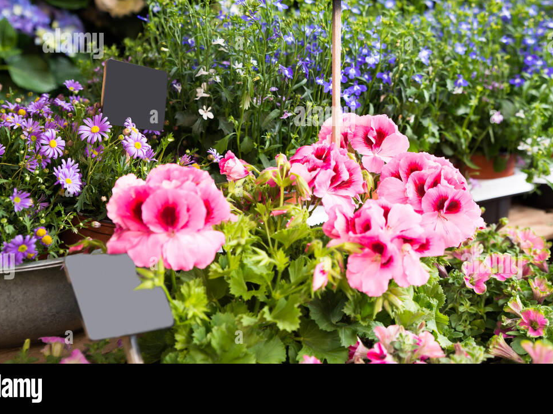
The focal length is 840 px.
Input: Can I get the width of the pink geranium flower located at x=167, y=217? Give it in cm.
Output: Approx. 9 cm.
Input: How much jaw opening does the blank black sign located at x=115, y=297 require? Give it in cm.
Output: Approx. 6 cm.
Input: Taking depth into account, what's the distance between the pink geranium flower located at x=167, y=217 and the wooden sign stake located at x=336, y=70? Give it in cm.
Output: Approx. 23 cm.
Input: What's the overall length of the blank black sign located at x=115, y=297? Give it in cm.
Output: Approx. 9 cm.
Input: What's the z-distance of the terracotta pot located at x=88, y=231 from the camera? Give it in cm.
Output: Approx. 82 cm.
